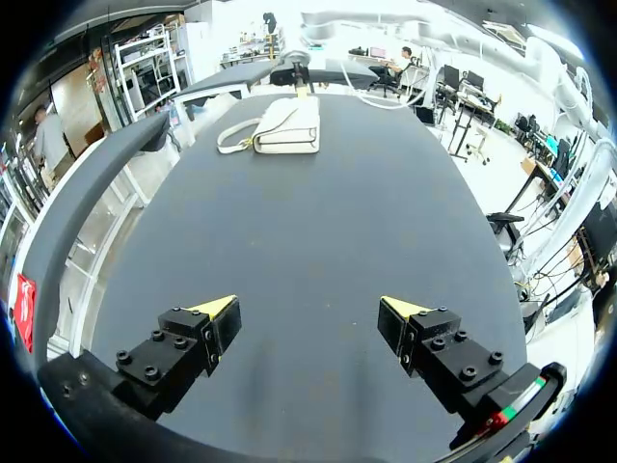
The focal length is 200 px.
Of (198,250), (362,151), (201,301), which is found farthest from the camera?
(362,151)

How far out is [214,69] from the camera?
3.488 meters

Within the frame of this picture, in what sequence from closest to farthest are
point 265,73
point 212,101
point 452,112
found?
1. point 265,73
2. point 452,112
3. point 212,101

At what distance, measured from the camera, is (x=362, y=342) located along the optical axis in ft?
0.637

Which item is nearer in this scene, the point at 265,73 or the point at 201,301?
the point at 201,301

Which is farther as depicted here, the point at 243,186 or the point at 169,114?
the point at 169,114

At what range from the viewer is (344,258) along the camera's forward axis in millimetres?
259

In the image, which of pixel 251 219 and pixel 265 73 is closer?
pixel 251 219

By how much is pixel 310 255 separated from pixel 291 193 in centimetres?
12.2

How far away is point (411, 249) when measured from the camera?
0.265 m

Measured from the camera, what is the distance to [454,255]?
255 mm

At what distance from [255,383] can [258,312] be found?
3.36 inches

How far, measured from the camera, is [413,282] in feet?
0.772

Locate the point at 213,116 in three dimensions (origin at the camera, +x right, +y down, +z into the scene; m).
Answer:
(-1.511, -1.813, 2.643)

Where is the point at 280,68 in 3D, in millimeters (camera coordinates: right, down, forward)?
(-83, -475, 457)

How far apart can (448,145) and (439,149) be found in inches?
75.68

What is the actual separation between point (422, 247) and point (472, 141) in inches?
126.94

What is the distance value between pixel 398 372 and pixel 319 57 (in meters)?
1.832

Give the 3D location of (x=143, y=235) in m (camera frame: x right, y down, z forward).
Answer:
(-0.305, 0.011, 0.286)

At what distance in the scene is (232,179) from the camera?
366mm

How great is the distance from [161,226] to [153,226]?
0.072ft

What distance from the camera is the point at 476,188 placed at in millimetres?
1514

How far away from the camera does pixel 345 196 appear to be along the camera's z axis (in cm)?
33.1
